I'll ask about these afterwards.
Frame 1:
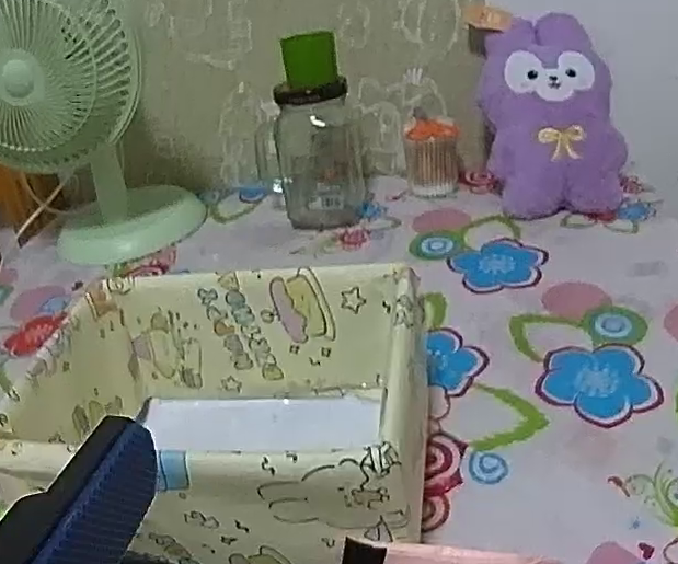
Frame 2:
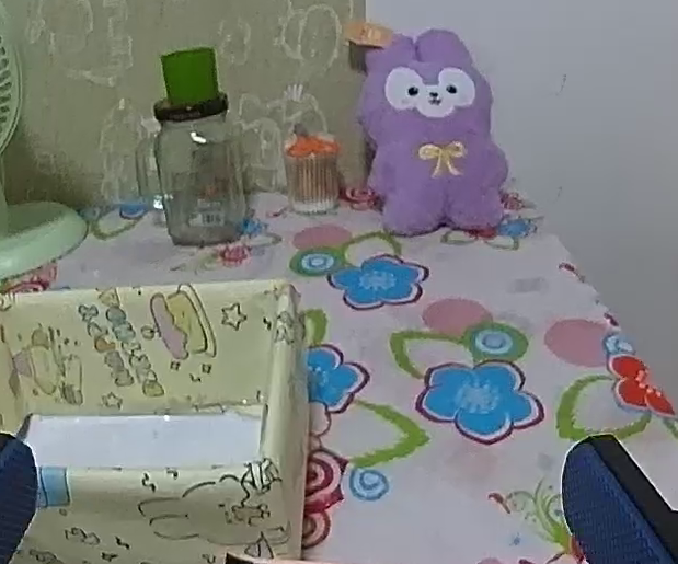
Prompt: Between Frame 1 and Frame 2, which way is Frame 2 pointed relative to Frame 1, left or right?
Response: right

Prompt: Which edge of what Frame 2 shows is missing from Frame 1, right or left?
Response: right

